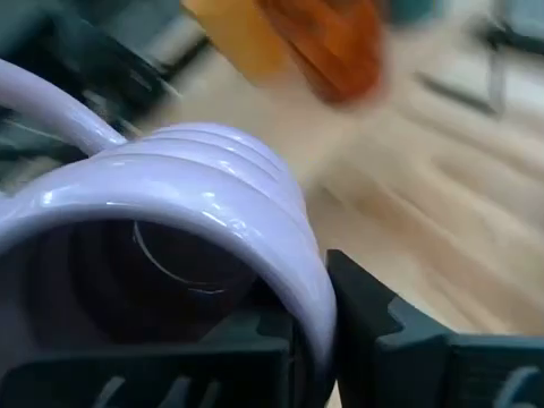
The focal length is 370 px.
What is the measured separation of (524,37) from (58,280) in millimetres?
537

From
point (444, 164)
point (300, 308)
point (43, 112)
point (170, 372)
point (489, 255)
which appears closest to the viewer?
point (170, 372)

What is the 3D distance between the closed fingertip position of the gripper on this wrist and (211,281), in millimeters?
54

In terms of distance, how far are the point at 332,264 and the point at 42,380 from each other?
0.069m

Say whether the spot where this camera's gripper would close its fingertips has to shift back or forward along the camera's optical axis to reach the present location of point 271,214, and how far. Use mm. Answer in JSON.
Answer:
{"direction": "back", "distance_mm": 28}

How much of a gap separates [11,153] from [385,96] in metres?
0.650

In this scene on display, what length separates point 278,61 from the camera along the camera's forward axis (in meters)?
0.353

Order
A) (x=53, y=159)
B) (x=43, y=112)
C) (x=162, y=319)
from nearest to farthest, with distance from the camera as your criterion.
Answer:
(x=43, y=112) < (x=162, y=319) < (x=53, y=159)

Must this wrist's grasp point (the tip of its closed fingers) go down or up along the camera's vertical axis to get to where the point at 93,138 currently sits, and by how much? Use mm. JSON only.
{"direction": "up", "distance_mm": 38}

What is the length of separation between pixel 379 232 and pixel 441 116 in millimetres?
172

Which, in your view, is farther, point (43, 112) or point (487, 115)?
point (487, 115)

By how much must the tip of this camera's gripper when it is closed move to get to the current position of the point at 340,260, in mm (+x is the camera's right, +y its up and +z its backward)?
(6, 4, 11)

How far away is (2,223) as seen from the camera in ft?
0.226

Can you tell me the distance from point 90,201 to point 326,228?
0.385 m

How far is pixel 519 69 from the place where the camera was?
43.0 centimetres

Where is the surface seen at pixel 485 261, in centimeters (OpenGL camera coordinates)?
(20.4, -5.5, -34.6)

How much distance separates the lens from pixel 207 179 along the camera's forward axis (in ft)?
0.257

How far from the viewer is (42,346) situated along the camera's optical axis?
0.352 ft

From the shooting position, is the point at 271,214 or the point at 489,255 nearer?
the point at 271,214

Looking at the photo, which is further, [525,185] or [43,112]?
[525,185]

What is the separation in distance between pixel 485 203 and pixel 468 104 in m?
0.139

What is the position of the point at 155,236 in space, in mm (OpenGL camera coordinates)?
(-45, -13, -143)

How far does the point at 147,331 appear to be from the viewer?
13.1cm

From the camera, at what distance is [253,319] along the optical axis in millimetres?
65

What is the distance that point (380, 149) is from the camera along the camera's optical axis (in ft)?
1.521

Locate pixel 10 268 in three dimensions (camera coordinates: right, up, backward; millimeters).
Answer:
(-67, -16, -94)

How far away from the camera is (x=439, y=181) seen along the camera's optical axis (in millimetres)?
406
